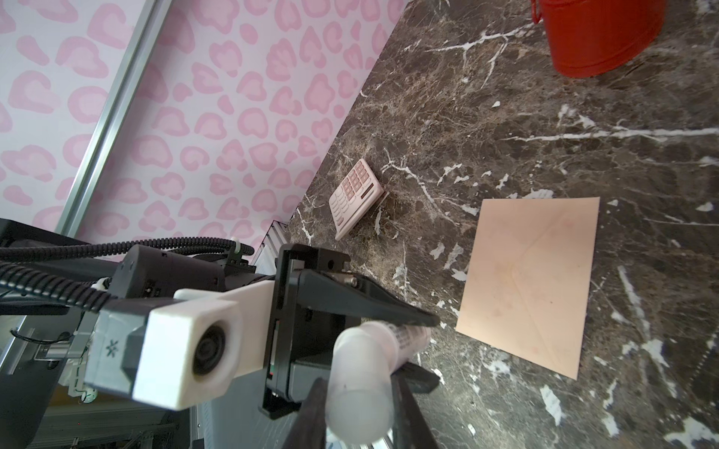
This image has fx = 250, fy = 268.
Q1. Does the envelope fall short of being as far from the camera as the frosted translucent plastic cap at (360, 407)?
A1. No.

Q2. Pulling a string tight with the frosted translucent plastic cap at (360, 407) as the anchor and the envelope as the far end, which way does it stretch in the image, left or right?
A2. Right.

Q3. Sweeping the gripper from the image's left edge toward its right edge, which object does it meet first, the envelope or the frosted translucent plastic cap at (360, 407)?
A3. The frosted translucent plastic cap.

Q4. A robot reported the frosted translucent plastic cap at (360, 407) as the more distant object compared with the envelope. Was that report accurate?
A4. No.

